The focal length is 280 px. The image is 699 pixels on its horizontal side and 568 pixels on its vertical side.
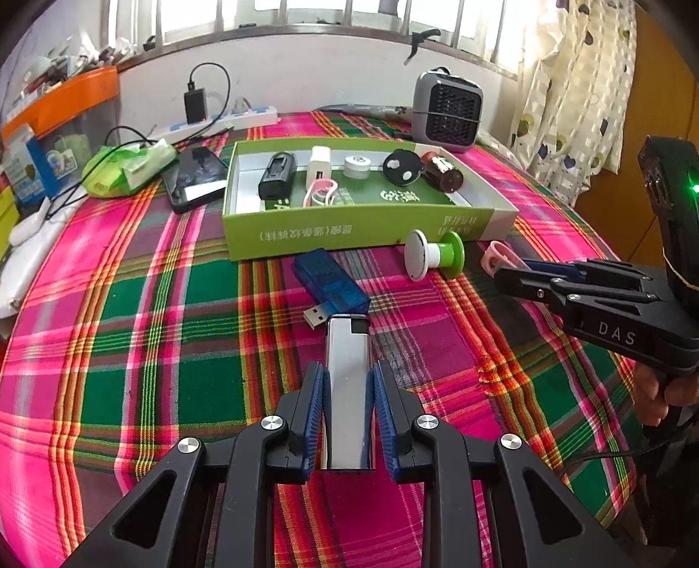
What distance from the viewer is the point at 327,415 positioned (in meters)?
0.105

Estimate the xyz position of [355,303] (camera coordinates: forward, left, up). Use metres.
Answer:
(0.149, -0.003, -0.010)

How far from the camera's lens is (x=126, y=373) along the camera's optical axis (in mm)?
116

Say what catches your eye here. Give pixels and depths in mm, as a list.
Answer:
- silver lighter (347,347): 126 mm
- phone (196,181): 250 mm
- blue USB stick (331,282): 158 mm
- green wipes pack (126,168): 218 mm
- power strip (225,121): 398 mm

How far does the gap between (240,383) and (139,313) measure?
9.3 centimetres

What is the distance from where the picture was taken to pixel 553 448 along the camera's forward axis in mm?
105

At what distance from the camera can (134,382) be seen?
11.4cm

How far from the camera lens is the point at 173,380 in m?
0.120

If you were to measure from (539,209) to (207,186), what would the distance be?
0.412 m

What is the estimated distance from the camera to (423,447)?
69 millimetres

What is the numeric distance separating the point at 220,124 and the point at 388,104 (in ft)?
1.286

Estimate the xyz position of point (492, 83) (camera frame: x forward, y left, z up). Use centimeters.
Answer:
(54.5, -39.7, 56.5)

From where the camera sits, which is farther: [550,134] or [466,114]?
[550,134]

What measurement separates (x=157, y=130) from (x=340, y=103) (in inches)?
15.85

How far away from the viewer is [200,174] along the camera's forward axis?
26.0 cm

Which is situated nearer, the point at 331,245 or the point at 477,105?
the point at 331,245

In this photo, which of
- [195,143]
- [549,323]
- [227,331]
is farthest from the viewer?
[195,143]

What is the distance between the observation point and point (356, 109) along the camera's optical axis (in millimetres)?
508
